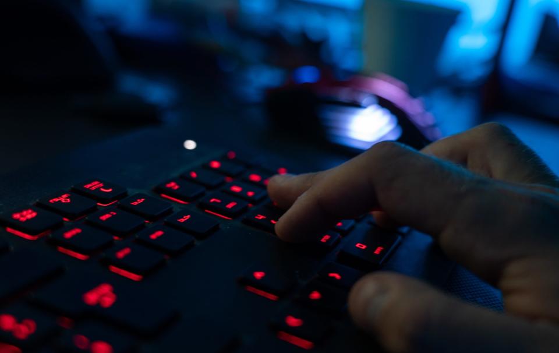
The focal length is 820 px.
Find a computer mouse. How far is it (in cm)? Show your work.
Position in the image: (351, 110)
Edge pixels: (267, 98), (435, 123)
Span in the image = √((435 - 267)² + (123 - 98)²) = 170 px
Actual span ≈ 11.0 cm
Distance from the camera = focal length × actual span / span in the image = 820 × 11.0 / 170 = 53.1 cm
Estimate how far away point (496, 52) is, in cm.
61.8
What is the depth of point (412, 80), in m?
0.59
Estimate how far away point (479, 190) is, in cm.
32.0
